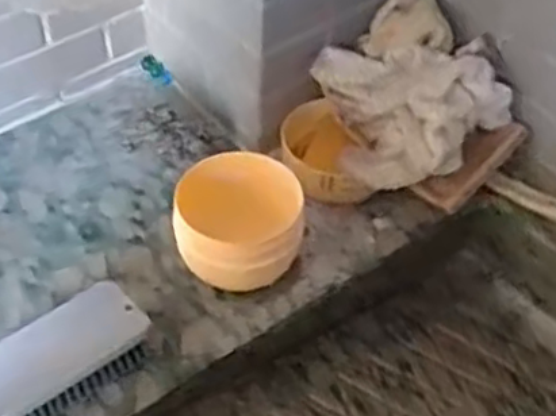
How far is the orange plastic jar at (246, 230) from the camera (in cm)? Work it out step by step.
Endpoints: (238, 151), (238, 293)
Actual span ~ 11.7 cm
Span in the image = 293 - 151 = 142 px
Focal length ~ 840 px
Distance from the camera = focal length * actual span / span in the image = 840 * 11.7 / 142 = 69.2 cm
